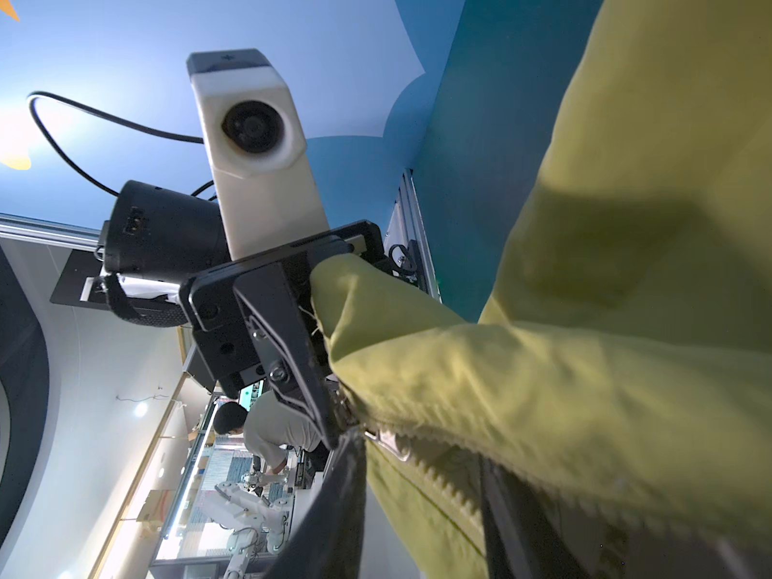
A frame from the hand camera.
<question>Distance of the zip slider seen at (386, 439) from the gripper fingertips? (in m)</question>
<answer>0.009 m.</answer>
